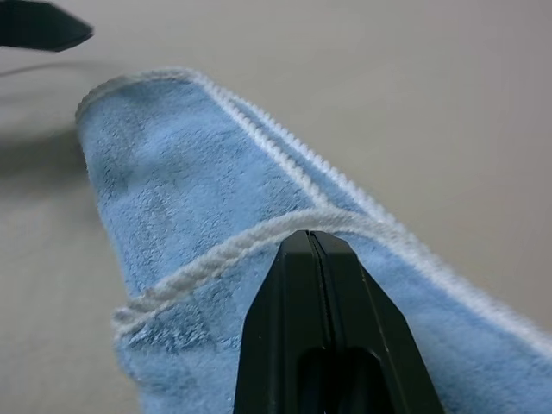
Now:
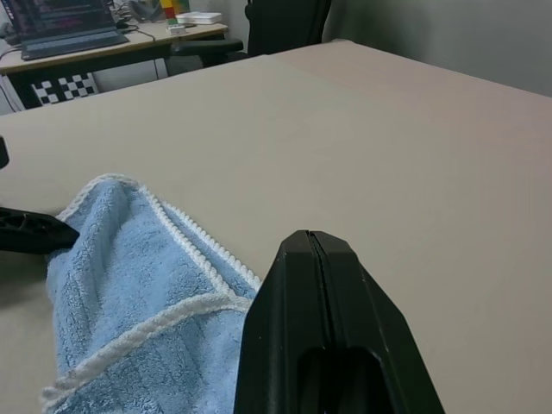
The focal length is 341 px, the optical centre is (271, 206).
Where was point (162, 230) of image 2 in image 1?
[238, 130]
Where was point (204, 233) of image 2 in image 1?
[292, 136]
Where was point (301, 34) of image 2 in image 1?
out of view
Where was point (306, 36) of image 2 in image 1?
out of view
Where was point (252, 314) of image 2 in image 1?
on the gripper
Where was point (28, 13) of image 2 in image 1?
out of view
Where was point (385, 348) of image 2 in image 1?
on the gripper
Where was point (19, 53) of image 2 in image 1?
out of view
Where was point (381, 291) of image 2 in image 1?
on the gripper
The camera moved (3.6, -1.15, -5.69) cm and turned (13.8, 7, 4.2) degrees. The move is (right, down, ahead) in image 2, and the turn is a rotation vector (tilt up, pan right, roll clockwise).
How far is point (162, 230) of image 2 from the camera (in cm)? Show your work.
In image 1: (238, 130)
Lens distortion: small
Corrected for the turn = (238, 130) rotated by (-13.8, -7, -4.2) degrees = (194, 217)
Disparity in x = 194 - 162 = 32 px
Pixels from centre = 194 - 271 = -77 px
Depth = (focal length · move right - pixels from centre · move ahead) / disparity = (341 · 3.6 - (-77) · (-5.69)) / 32 = (1227.6 - 438.13) / 32 = 789.47 / 32 = 24.7 cm
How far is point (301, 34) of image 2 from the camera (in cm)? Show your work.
In image 1: out of view, so can't triangulate
Depth by eye ≈ 82.7 cm
